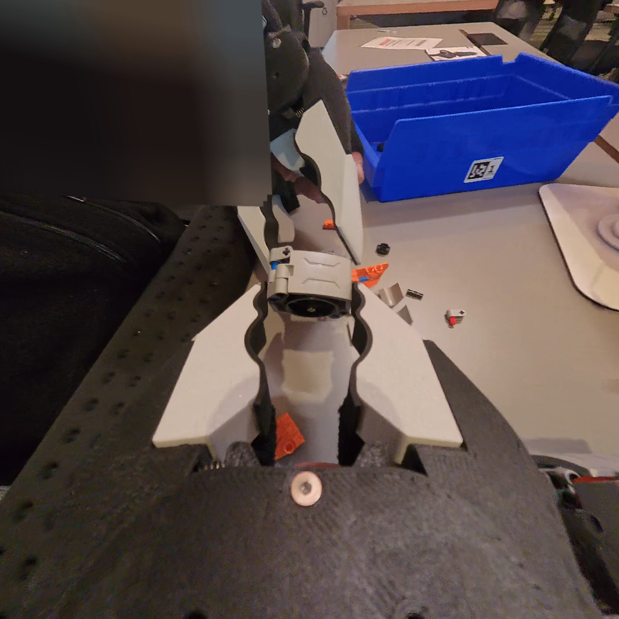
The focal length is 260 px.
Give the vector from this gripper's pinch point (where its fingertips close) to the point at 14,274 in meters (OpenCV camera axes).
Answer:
(-0.209, -0.010, 0.031)

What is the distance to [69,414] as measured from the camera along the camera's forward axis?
0.631ft

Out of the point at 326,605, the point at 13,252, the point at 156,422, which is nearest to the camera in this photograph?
the point at 326,605

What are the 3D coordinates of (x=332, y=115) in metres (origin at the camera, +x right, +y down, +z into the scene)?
(0.014, -0.118, 0.158)

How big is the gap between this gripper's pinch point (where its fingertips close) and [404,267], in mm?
176

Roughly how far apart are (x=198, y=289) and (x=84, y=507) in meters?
0.228

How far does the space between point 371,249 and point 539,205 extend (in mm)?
242

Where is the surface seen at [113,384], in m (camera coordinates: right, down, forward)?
(-0.154, 0.059, 0.204)

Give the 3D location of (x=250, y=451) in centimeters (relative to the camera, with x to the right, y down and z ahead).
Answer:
(-1.3, 3.2, 5.9)

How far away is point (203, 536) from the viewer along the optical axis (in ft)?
0.142

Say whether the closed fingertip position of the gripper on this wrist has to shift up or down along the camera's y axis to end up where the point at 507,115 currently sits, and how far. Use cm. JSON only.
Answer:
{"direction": "up", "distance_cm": 19.8}

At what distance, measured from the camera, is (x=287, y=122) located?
0.176 m

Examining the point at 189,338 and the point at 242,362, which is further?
the point at 189,338

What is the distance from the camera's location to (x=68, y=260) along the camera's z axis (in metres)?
0.209

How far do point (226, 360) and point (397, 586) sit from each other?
6.4 centimetres

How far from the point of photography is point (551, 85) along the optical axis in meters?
0.373

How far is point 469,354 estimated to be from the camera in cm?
22.5

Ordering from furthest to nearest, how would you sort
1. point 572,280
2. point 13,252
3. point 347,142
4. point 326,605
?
point 572,280
point 13,252
point 347,142
point 326,605

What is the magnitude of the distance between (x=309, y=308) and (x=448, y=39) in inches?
60.45

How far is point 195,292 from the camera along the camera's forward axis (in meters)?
0.257

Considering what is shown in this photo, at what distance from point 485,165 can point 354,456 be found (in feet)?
1.261

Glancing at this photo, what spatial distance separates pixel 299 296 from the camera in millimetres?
133

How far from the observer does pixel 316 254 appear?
0.133 m

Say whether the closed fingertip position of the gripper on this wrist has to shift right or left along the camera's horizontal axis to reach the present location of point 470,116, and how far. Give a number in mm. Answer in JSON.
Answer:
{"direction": "right", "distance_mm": 173}

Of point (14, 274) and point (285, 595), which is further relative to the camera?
point (14, 274)

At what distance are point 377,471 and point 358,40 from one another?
164.8cm

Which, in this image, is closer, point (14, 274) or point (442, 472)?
point (442, 472)
